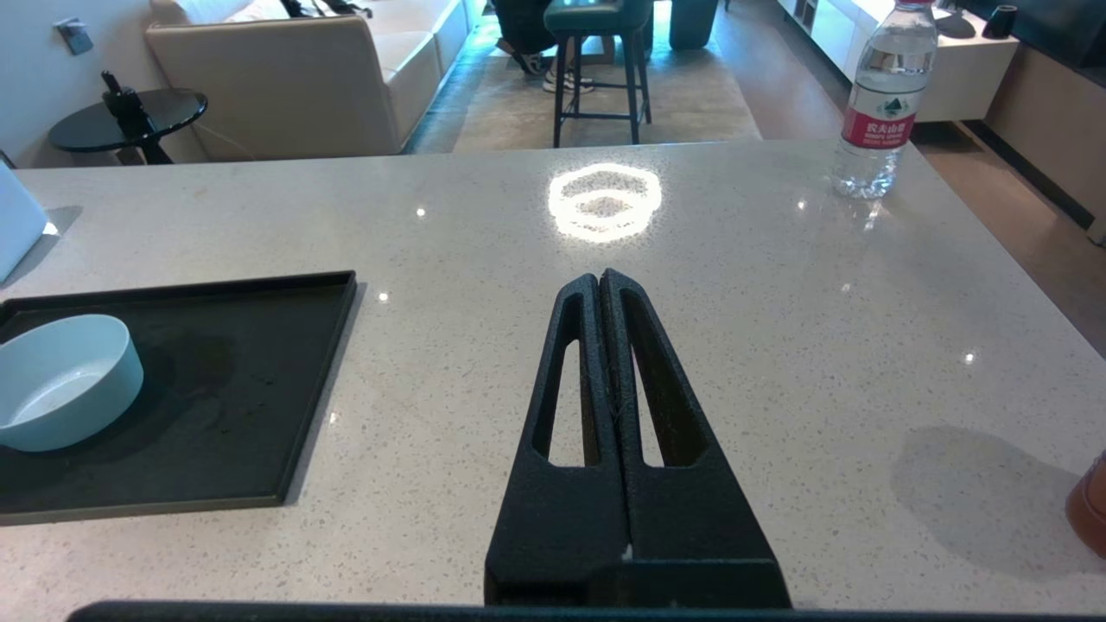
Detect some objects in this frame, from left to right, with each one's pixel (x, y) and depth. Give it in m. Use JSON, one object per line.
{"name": "light blue bowl", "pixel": [64, 381], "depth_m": 0.473}
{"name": "black round side table", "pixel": [92, 128], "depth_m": 1.616}
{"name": "black tray", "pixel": [221, 416], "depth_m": 0.432}
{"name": "beige sofa", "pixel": [276, 85], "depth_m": 2.002}
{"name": "white cabinet", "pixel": [832, 30], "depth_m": 2.803}
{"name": "plastic water bottle", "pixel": [894, 66], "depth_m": 0.512}
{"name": "brown round object", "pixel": [1086, 504], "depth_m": 0.318}

